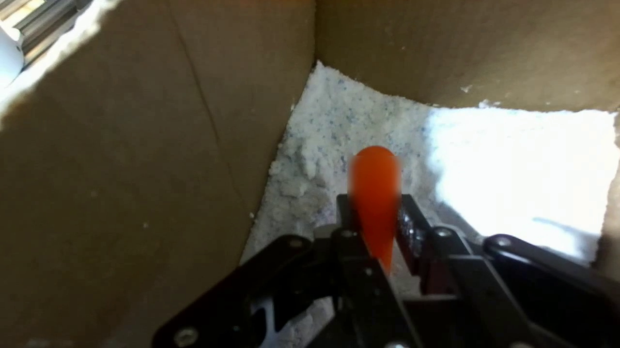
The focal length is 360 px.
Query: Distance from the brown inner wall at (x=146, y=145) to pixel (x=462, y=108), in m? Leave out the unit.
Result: 0.163
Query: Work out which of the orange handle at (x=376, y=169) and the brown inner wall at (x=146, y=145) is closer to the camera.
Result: brown inner wall
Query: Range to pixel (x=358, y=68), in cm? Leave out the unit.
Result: 19.0
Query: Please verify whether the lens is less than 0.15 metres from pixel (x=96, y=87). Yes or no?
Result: Yes
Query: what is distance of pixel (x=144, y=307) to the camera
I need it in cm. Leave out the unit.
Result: 10.1
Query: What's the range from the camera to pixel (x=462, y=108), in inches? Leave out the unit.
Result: 7.5
